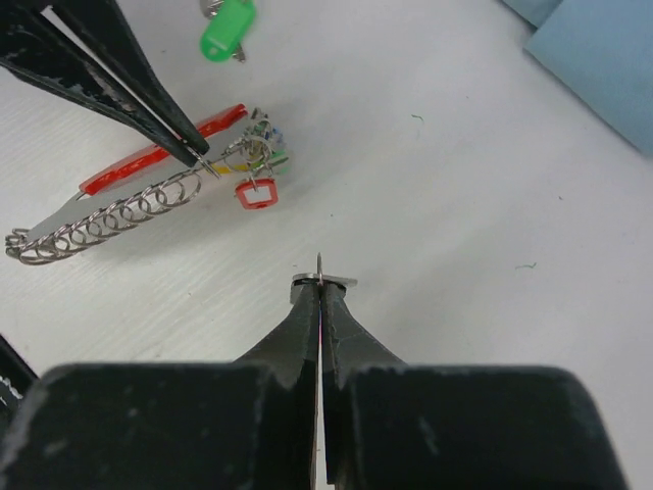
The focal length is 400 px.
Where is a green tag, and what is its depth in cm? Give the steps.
Location: (232, 20)
Edges: (212, 18), (241, 37)
Apparent size = sqrt((241 - 212)**2 + (37 - 18)**2) = 35 px
Physical size ~ 2.1 cm
Distance from the camera = focal length * physical size / apparent size = 400 * 2.1 / 35 = 24.0 cm
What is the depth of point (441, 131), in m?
0.284
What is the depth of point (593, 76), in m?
0.271
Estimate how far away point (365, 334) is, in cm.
9.7
